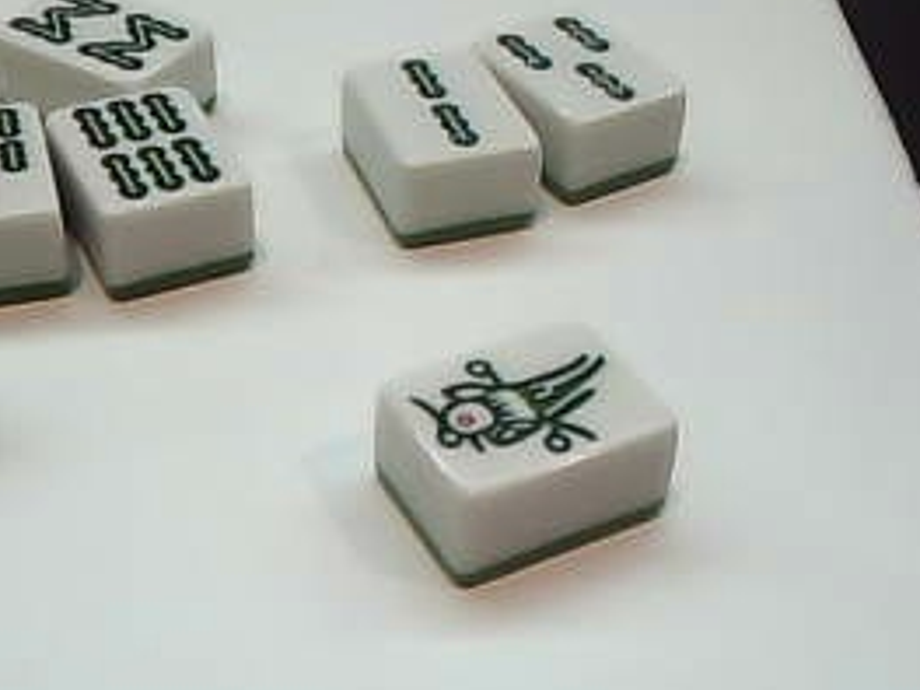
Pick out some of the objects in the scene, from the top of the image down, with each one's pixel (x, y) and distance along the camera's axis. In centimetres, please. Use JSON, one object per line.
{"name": "white mahjong tile", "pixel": [606, 117], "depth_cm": 34.8}
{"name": "white mahjong tile", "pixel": [435, 141], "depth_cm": 33.8}
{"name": "white mahjong tile", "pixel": [155, 204], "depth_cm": 31.8}
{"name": "white mahjong tile", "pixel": [501, 457], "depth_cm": 26.3}

